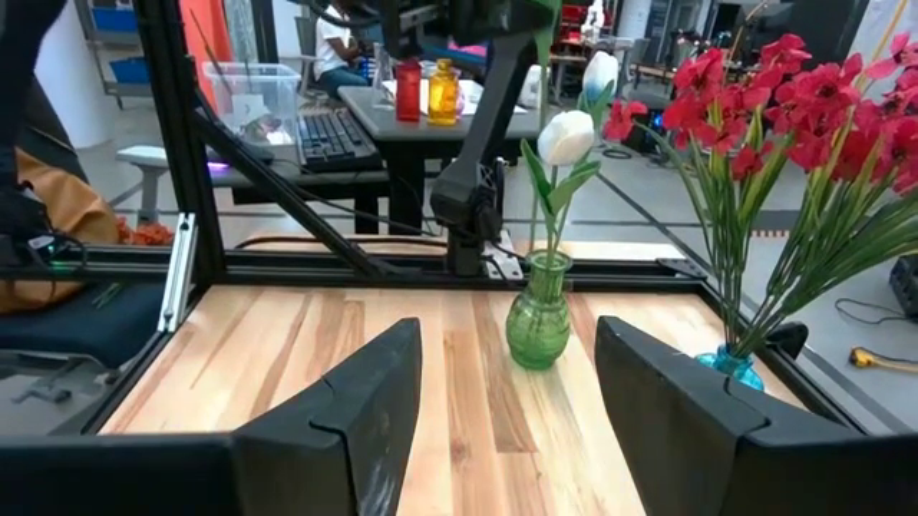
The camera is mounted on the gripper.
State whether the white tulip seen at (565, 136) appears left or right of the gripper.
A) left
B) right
B
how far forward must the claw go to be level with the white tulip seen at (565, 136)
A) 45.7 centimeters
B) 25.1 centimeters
B
